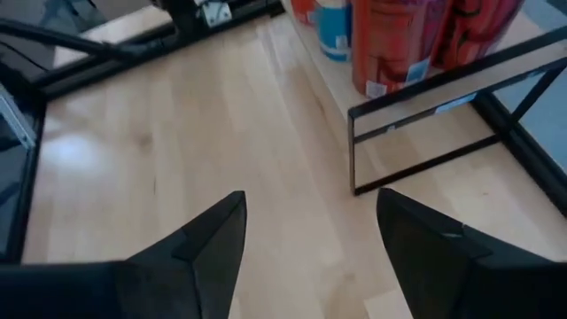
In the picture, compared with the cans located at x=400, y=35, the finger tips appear lower.
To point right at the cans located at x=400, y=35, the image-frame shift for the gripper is up.
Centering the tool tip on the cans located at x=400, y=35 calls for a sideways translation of 7 centimetres right.
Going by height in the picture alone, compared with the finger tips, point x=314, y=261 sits lower.
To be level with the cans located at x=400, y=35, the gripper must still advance 11 centimetres.
